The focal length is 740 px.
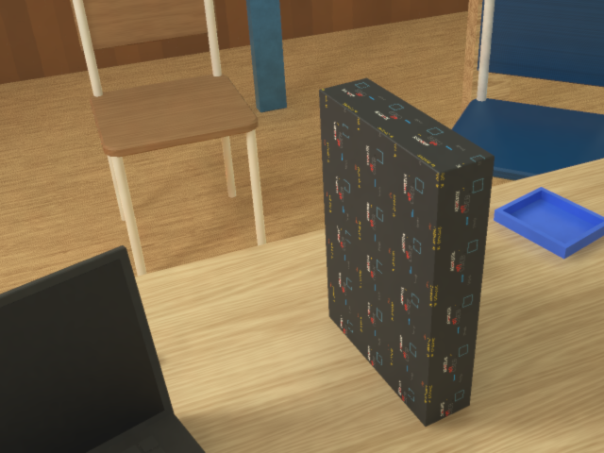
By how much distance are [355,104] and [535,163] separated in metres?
1.23

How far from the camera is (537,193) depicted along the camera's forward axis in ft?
3.67

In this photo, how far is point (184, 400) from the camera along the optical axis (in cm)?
82.5

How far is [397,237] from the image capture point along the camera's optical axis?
70.1 centimetres

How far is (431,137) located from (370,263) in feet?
0.56

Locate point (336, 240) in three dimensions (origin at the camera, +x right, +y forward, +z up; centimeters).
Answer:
(3.9, 83.6, -1.5)

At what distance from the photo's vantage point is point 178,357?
2.899 feet

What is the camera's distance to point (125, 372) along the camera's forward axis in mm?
747

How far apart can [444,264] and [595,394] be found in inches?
10.90

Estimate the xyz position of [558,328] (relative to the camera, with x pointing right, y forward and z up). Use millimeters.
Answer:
(311, 884, -124)

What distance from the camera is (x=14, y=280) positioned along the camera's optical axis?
2.33m

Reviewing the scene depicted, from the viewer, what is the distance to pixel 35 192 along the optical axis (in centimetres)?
277.9

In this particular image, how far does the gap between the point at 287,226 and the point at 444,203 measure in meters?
1.89

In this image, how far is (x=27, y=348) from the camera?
682 mm

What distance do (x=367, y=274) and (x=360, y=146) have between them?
0.483 feet

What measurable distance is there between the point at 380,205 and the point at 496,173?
47.21 inches

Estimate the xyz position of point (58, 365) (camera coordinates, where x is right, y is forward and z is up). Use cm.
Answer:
(-22.7, 70.4, -13.0)

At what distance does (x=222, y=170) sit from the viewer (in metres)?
2.85
